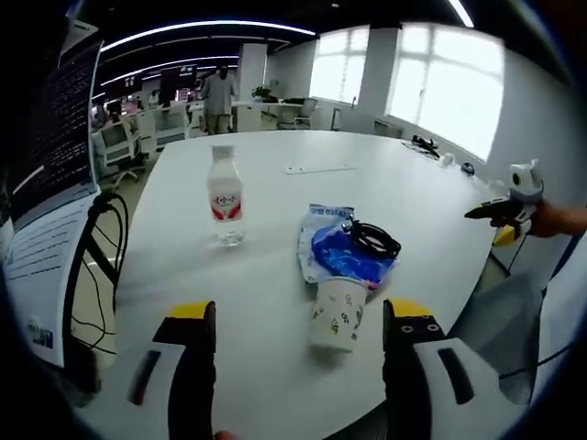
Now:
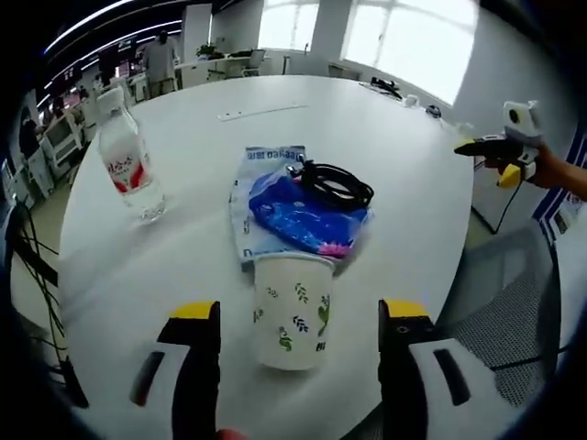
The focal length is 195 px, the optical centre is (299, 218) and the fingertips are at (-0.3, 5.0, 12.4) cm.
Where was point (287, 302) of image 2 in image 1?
[339, 304]
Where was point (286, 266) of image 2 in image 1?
[341, 284]
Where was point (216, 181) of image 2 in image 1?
[285, 225]
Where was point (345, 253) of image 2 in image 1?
[375, 287]
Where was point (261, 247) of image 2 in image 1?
[320, 276]
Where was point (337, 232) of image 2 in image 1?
[371, 273]
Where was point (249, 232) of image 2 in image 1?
[311, 266]
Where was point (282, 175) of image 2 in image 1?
[338, 230]
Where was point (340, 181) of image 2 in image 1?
[378, 237]
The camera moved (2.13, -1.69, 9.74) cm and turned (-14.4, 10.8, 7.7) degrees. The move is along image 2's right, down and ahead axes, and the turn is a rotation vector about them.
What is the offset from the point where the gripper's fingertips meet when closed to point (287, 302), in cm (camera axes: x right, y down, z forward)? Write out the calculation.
Same point in image 1: (339, 304)
Lens distortion: too large to triangulate
Estimated depth ≈ 11.8 cm
Right of the camera ≈ -0.8 cm
Down from the camera ≈ 5.5 cm
From the fingertips = (right, down, depth) − fingertips = (-0.8, 5.5, 11.8) − (-0.3, 5.0, 12.4) = (-0.5, 0.5, -0.6) cm
Would the fingertips close on that exact spot? yes
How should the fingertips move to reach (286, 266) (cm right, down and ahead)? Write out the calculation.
Same point in image 1: (341, 284)
Lens distortion: too large to triangulate
Estimated depth ≈ 13.0 cm
Right of the camera = (x − centre x) × depth / focal length = (286 − 299) × 13.0 / 195 = -0.9 cm
Down from the camera = (y − centre y) × depth / focal length = (266 − 218) × 13.0 / 195 = 3.2 cm
From the fingertips = (right, down, depth) − fingertips = (-0.9, 3.2, 13.0) − (-0.3, 5.0, 12.4) = (-0.6, -1.8, 0.6) cm
Would the fingertips close on that exact spot? maybe
